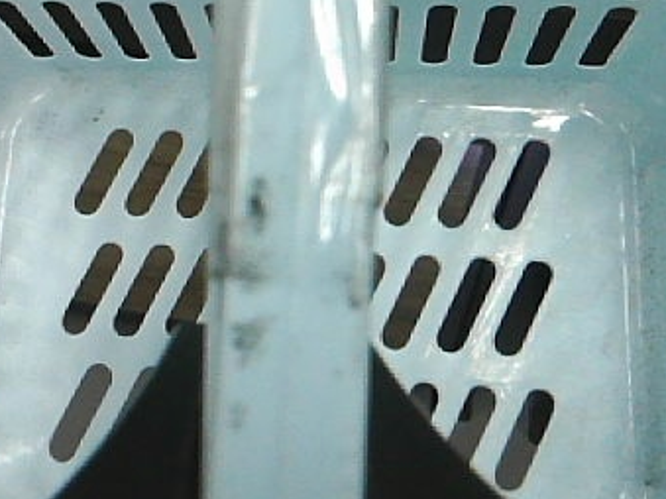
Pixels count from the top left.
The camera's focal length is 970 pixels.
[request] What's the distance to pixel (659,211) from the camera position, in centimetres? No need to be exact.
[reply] 31 cm
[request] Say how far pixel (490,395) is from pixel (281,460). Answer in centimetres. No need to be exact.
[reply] 25 cm
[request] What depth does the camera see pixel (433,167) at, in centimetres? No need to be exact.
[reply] 33 cm
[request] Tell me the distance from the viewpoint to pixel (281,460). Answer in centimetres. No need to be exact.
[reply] 8 cm
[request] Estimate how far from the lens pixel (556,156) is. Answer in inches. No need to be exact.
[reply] 13 in
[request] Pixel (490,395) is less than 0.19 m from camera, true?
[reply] No
